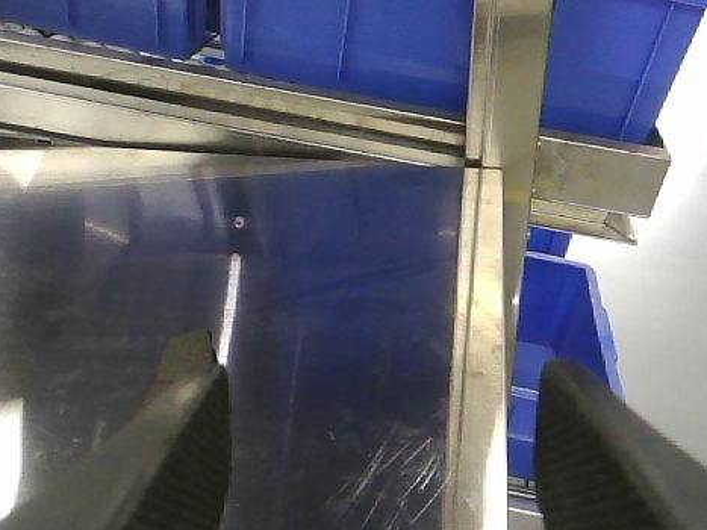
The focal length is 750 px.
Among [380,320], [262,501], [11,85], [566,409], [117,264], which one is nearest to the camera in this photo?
[566,409]

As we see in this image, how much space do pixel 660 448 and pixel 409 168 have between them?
0.610m

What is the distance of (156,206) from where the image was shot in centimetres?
63.7

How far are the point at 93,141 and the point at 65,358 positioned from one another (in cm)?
33.2

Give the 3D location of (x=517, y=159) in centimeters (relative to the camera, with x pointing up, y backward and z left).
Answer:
(9.7, -68.1, -15.1)

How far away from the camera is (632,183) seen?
2.391 ft

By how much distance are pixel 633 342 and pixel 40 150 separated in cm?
129.1

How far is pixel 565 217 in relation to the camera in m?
0.780

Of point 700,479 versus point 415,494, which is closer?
point 700,479

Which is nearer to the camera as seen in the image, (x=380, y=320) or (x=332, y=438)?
(x=332, y=438)

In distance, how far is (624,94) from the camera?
28.74 inches

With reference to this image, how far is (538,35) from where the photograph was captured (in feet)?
2.015

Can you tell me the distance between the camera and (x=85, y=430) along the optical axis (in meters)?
0.427

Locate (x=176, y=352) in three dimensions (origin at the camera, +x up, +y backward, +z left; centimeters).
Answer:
(-5.3, -46.4, 10.7)

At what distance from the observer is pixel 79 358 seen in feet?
1.567

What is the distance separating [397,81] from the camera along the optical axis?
75.9 cm

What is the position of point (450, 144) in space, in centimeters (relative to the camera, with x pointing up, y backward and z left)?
(11.9, -73.2, -9.6)

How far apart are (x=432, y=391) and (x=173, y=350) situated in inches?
6.26

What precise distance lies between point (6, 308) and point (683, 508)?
1.700ft

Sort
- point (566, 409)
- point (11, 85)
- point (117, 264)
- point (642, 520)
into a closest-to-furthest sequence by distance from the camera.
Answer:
point (642, 520) → point (566, 409) → point (117, 264) → point (11, 85)

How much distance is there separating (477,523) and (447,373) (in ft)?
0.352

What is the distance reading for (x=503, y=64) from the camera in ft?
2.085
